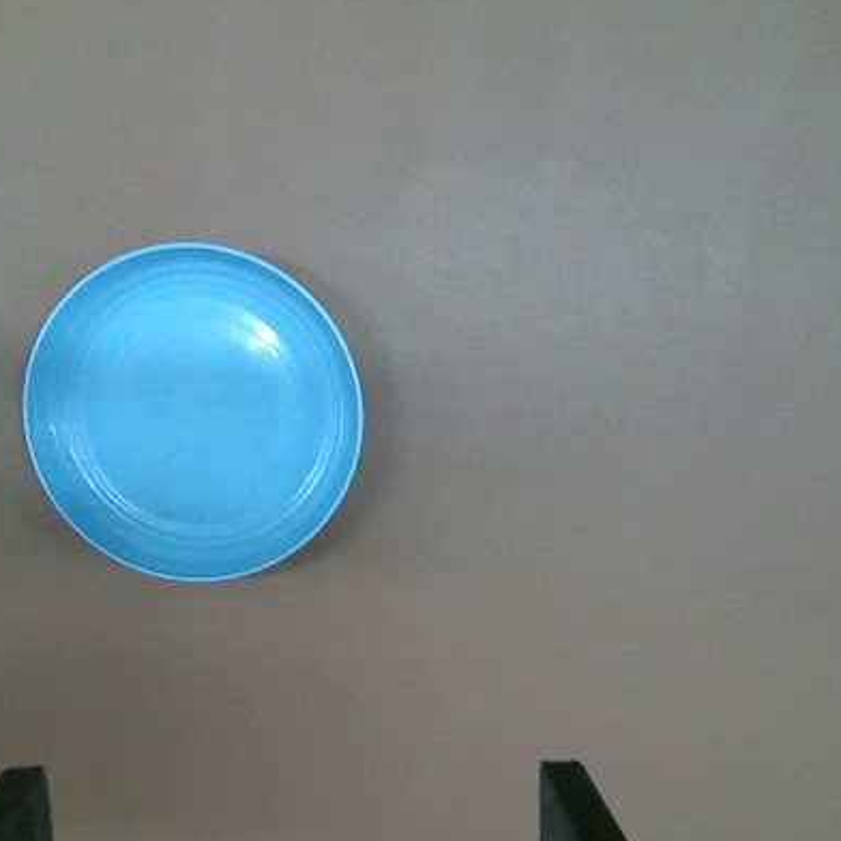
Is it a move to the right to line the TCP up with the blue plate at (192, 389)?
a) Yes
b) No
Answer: b
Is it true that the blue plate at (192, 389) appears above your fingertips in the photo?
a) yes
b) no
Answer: a
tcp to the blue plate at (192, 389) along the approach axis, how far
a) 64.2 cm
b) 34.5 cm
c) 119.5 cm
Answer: b
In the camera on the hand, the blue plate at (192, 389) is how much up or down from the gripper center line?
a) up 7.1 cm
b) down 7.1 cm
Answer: a
